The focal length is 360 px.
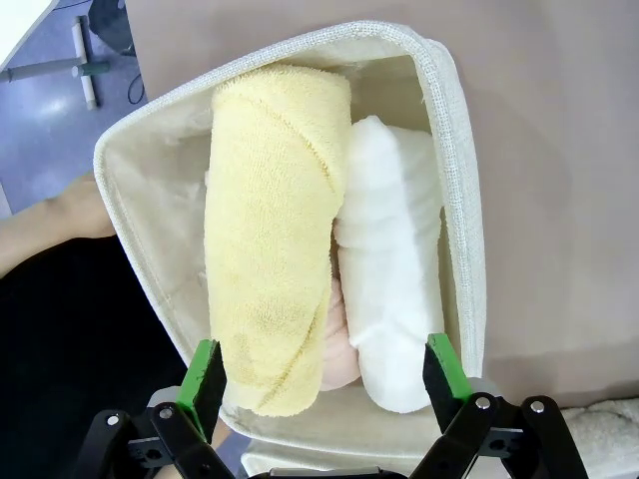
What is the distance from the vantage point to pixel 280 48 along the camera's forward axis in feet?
0.456

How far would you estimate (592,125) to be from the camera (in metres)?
0.204

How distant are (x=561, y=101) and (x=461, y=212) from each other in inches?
6.25

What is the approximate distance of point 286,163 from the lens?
0.564 feet

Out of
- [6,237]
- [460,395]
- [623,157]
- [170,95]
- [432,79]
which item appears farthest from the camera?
[6,237]

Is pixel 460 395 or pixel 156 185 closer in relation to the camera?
pixel 460 395

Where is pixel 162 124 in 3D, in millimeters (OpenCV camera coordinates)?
(-100, -77, 209)

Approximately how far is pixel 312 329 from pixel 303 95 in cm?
13.1

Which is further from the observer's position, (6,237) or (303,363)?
(6,237)

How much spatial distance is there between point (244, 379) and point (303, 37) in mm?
187

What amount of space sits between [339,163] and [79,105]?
5.373 feet

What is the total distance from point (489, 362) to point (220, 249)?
281 mm

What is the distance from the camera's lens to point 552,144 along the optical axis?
0.222m

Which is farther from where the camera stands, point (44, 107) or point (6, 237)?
point (44, 107)

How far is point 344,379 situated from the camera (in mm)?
290

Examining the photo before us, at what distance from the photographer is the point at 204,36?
0.273m

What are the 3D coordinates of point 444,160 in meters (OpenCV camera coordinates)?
(0.051, -0.035, 0.139)

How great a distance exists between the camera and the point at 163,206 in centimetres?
25.6

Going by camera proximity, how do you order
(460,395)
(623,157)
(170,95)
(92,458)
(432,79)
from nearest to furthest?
(92,458)
(460,395)
(432,79)
(170,95)
(623,157)

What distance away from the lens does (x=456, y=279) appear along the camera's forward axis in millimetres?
162

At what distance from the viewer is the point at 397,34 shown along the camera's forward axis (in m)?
0.118

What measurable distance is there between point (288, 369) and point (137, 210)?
0.153m

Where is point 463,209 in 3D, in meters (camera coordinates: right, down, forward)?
(0.062, -0.015, 0.146)
